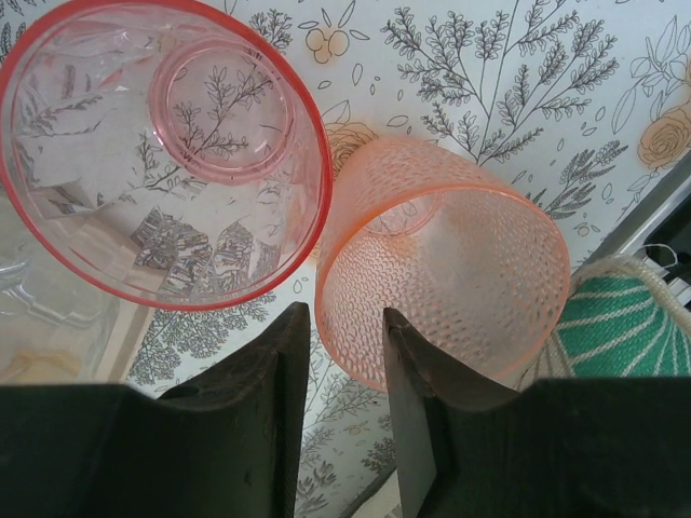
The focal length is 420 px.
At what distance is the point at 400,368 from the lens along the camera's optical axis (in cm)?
9.7

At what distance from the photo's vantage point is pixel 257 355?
0.096 m

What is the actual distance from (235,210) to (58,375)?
0.500 feet

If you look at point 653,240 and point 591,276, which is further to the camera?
point 653,240

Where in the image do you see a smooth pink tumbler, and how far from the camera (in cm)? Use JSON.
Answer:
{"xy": [162, 151], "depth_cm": 19.2}

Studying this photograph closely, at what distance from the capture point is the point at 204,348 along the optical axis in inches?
9.90

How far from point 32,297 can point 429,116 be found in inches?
8.75

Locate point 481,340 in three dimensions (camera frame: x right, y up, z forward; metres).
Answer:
(0.052, -0.030, 0.156)

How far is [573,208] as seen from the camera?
0.223m

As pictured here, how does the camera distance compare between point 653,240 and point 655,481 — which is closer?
point 655,481

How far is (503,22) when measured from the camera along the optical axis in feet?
0.577

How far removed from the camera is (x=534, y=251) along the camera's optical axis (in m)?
0.136

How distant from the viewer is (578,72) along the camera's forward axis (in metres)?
0.188

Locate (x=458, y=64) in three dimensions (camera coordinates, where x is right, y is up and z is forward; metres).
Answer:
(0.051, 0.085, 0.183)

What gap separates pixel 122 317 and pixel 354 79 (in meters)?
0.174

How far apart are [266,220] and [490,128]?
0.384 feet

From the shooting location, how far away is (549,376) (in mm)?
164

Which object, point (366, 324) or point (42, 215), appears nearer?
point (42, 215)

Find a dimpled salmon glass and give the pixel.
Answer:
(454, 270)
